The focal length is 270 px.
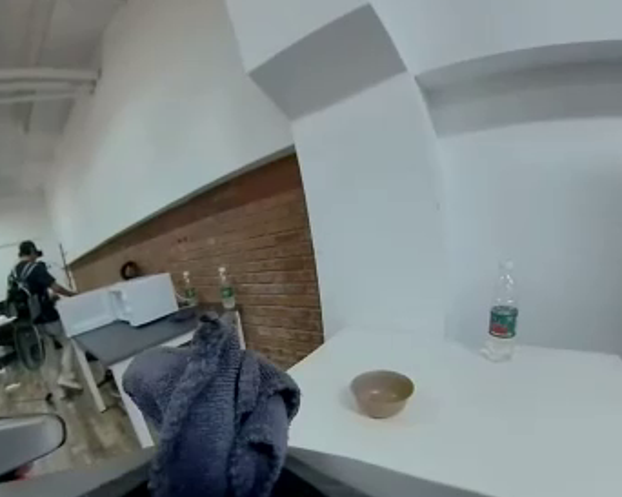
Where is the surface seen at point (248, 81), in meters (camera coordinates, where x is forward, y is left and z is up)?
(1.037, 0.209, 0.673)

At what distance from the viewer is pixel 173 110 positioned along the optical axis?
1294mm

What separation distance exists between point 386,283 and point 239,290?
2.838ft

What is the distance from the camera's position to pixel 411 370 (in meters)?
0.59

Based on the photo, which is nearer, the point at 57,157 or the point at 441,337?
the point at 441,337

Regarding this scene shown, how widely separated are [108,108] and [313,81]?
1881 millimetres

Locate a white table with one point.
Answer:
(544, 441)

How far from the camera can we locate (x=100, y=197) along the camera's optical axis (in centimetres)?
202.5

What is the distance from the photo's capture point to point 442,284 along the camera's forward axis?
73.7cm

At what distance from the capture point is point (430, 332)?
29.96 inches

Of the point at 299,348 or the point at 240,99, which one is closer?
the point at 240,99

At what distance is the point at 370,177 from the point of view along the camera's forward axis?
2.650 feet

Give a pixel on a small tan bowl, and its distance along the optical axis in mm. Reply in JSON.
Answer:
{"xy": [382, 390], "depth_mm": 494}

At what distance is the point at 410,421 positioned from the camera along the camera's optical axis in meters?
0.42

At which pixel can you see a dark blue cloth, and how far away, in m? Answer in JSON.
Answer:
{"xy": [217, 417], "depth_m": 0.064}

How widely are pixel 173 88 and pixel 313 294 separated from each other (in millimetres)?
1263

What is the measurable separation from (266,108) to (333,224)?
52.0 cm

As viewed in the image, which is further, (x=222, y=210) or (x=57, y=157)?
(x=57, y=157)

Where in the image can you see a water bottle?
(502, 314)

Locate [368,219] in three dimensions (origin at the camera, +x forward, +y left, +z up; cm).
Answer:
(82.8, -16.4, 8.4)

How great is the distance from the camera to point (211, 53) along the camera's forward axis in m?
1.11
